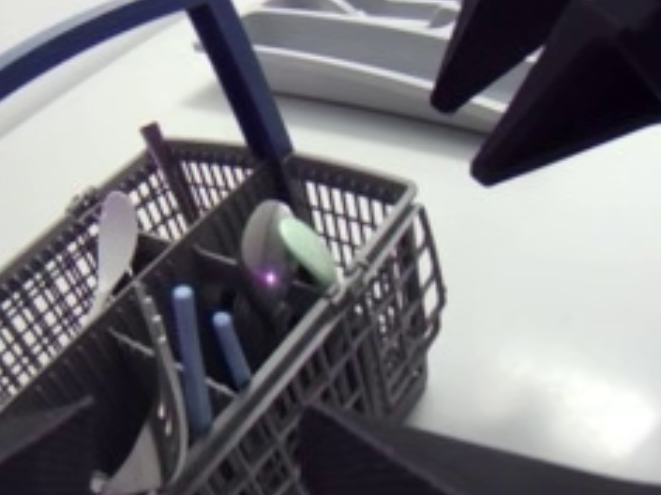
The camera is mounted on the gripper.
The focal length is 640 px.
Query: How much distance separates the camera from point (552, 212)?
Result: Roughly 0.398 m.
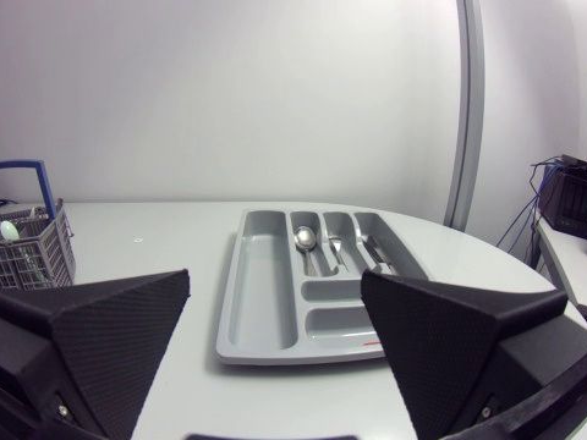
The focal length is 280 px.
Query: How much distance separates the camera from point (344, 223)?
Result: Roughly 0.560 m.
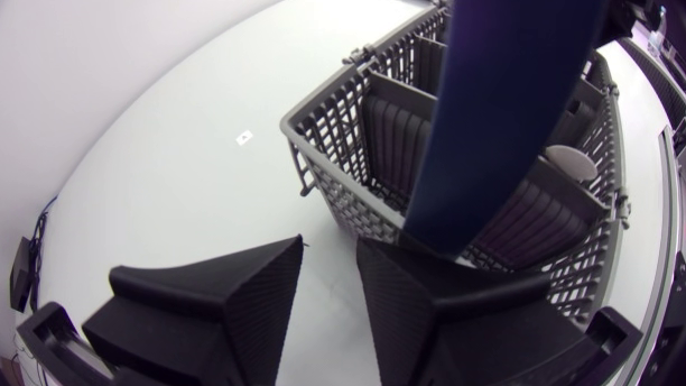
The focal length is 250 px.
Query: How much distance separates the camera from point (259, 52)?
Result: Roughly 0.365 m.
